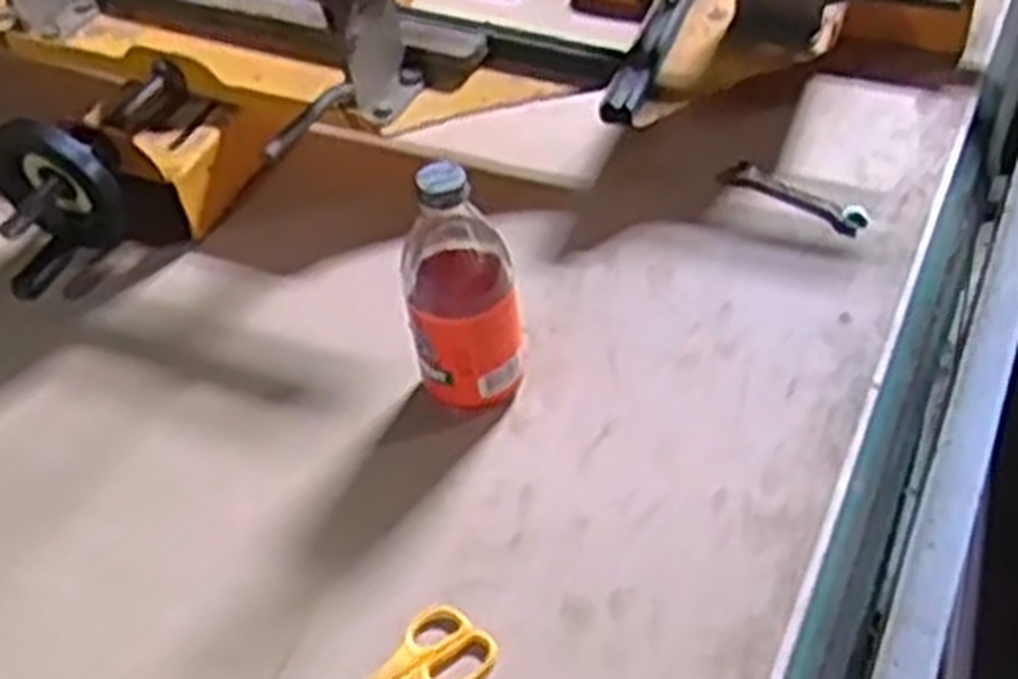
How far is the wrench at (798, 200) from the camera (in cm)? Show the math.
Edge pixels: (724, 170), (867, 227)
Actual size across the line of sight ≈ 11.4 cm
Apparent size = sqrt((867 - 724)^2 + (227 - 170)^2) = 154 px
Focal length ≈ 1200 px
Distance = focal length * actual size / apparent size = 1200 * 11.4 / 154 = 88.8 cm
